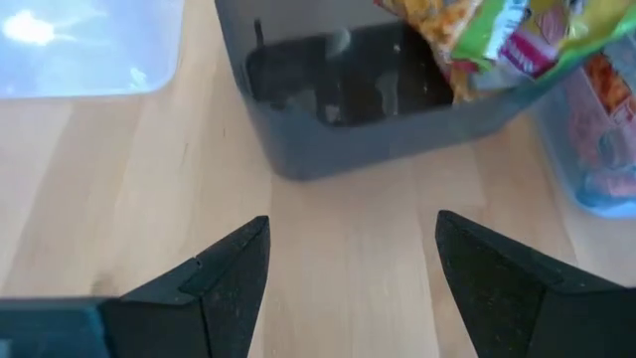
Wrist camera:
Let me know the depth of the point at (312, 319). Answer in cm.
17.0 centimeters or so.
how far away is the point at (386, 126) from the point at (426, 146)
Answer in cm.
Somewhere around 5.8 centimeters.
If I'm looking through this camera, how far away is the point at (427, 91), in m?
Estimated at 0.244 meters.
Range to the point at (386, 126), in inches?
Approximately 6.6 inches.
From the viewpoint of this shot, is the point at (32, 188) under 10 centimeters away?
No.
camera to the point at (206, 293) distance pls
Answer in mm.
The point at (206, 293) sits about 61 millimeters away.
